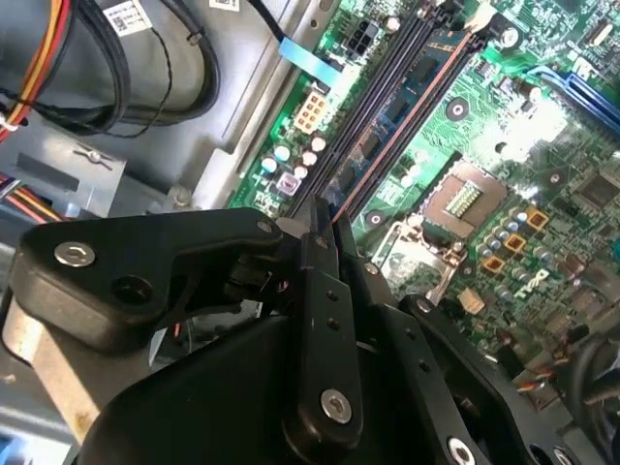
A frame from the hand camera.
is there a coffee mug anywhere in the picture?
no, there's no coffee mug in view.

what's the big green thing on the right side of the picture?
it's a green computer motherboard.

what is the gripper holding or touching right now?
its fingertips are at the end of the memory stick in the slot, but it's hard to tell if they're actually touching it.

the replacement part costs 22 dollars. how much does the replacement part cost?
22 dollars

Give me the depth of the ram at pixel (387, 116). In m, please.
0.199m.

